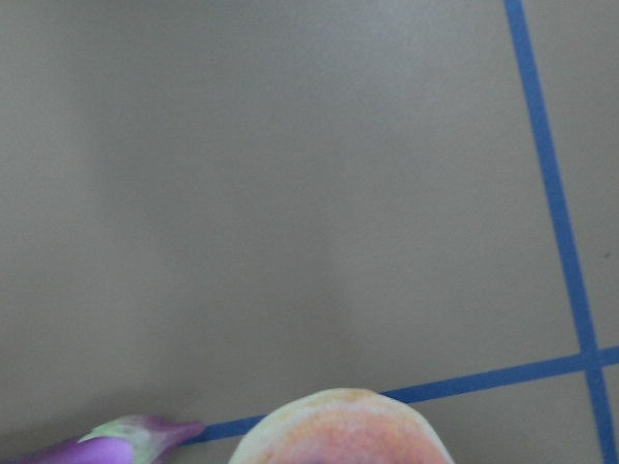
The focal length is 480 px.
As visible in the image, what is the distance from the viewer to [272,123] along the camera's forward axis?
302 millimetres

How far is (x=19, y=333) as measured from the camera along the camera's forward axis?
12.56 inches

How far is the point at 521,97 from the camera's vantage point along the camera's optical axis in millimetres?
286

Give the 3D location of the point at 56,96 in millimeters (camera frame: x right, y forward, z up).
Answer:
(-170, 318, 91)

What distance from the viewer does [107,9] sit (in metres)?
0.314

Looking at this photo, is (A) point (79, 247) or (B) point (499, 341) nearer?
(B) point (499, 341)

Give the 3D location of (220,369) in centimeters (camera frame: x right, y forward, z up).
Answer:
(-5.7, 30.4, -8.8)

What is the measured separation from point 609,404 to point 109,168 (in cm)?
34.1

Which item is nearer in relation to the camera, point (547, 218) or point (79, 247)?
point (547, 218)

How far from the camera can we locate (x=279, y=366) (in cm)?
30.0

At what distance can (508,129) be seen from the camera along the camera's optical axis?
0.287m

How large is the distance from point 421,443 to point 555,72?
0.228 m

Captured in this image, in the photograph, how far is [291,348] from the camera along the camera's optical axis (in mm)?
299

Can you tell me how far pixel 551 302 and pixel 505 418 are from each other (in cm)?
7.4

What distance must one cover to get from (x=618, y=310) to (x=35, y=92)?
394mm

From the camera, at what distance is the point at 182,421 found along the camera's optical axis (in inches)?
12.06

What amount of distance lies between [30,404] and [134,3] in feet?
0.907

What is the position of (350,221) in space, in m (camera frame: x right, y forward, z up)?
(0.025, 0.296, 0.007)

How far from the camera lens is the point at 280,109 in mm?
301

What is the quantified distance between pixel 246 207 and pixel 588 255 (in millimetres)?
208
